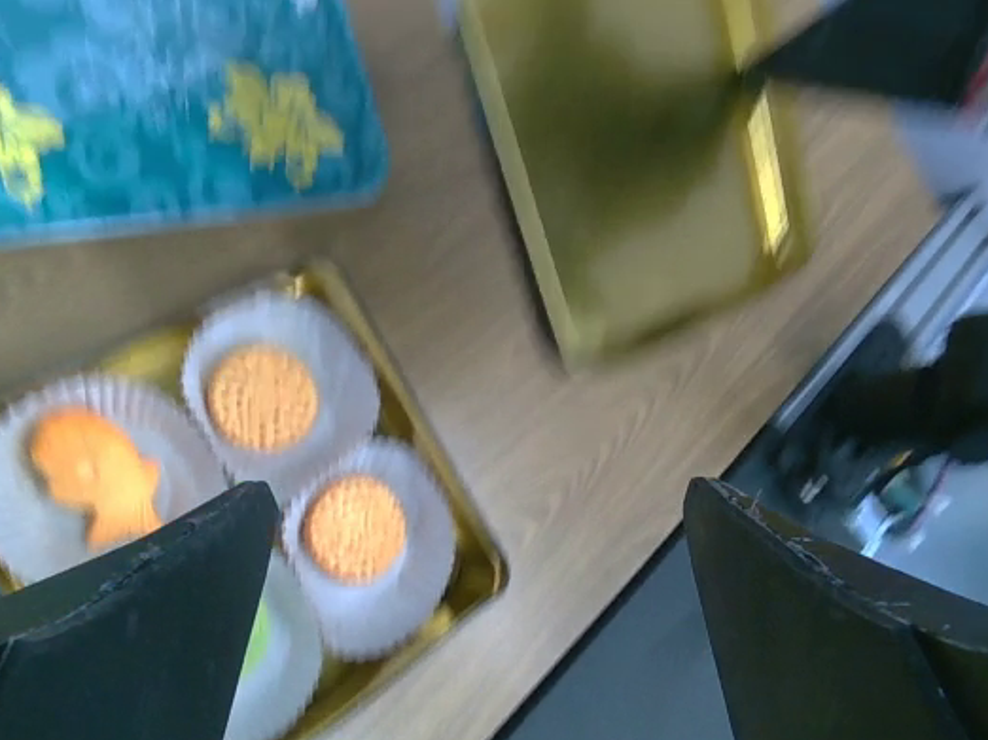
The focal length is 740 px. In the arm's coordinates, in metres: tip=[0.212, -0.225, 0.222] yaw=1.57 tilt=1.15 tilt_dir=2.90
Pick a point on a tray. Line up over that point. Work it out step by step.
Tray: at (152, 356)
Spot straight below the gripper: (259, 536)
Error right in the image ≈ -0.052 m
Error up in the image ≈ 0.077 m
Image right, in the arm's axes = (cos(yaw), sin(yaw)) = (cos(1.57), sin(1.57)) = (0.001, 1.000)
Image up, in the arm's axes = (-sin(yaw), cos(yaw)) = (-1.000, 0.001)
Move = error right · image right + error up · image up = -0.052 · (0.001, 1.000) + 0.077 · (-1.000, 0.001) = (-0.077, -0.052) m
Goal = tip + move = (0.212, -0.225) + (-0.077, -0.052) = (0.135, -0.277) m
Distance to move = √((-0.077)² + (-0.052)²) = 0.093 m
Already lined up (within 0.02 m)? 0.093 ≥ 0.02, so no
